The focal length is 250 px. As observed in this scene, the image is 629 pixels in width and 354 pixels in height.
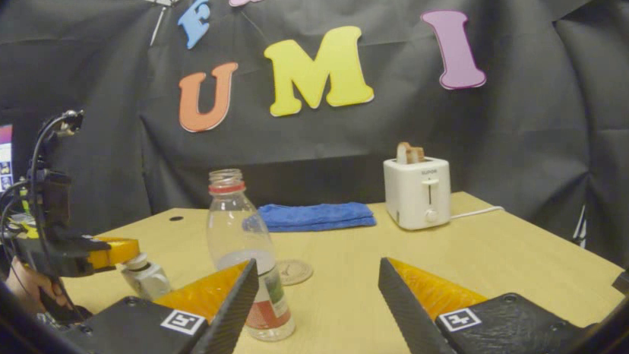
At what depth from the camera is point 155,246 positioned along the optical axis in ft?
1.675

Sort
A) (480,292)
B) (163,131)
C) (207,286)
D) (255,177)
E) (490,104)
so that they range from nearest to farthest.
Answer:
1. (207,286)
2. (480,292)
3. (490,104)
4. (255,177)
5. (163,131)

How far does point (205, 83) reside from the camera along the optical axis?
2.983 ft

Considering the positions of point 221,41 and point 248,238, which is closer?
point 248,238

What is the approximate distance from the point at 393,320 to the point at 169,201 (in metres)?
1.201

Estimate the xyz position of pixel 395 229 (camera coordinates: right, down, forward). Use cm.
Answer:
(18.4, 14.1, 52.8)

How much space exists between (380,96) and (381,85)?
0.039 m

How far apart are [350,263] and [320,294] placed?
0.357 ft

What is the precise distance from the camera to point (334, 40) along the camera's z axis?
0.701 m

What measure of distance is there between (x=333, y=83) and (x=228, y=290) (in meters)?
0.738

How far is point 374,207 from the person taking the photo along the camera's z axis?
2.349 ft

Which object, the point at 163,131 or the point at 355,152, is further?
the point at 163,131

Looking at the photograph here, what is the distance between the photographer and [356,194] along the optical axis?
75.1 centimetres

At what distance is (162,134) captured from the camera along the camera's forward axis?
3.296 feet

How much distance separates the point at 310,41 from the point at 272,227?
70.7 cm

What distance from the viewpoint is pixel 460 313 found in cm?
6.7

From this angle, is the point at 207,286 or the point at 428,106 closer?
the point at 207,286

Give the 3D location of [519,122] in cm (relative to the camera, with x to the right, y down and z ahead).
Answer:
(60.2, -16.2, 51.0)

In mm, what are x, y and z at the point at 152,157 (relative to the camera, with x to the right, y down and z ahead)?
(-866, -94, 1087)

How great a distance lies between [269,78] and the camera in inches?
31.54

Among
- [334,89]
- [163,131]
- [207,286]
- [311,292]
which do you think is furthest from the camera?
[163,131]

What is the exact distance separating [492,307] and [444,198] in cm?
45.0

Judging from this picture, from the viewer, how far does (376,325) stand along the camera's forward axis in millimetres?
228
